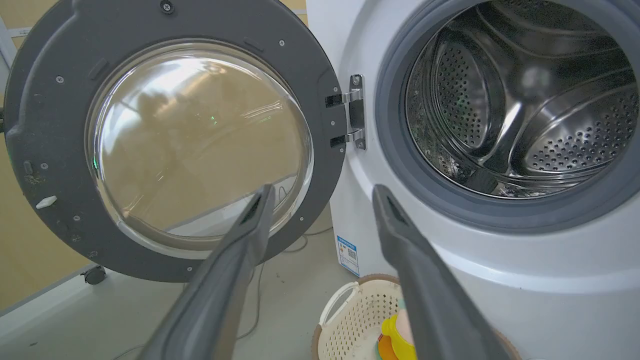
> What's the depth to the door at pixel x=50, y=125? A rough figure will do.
approx. 27 cm
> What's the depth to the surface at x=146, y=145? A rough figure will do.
approx. 31 cm
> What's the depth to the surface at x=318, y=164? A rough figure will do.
approx. 44 cm
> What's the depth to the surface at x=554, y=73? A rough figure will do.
approx. 51 cm
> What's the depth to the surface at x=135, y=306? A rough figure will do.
approx. 70 cm
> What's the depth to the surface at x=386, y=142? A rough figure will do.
approx. 44 cm
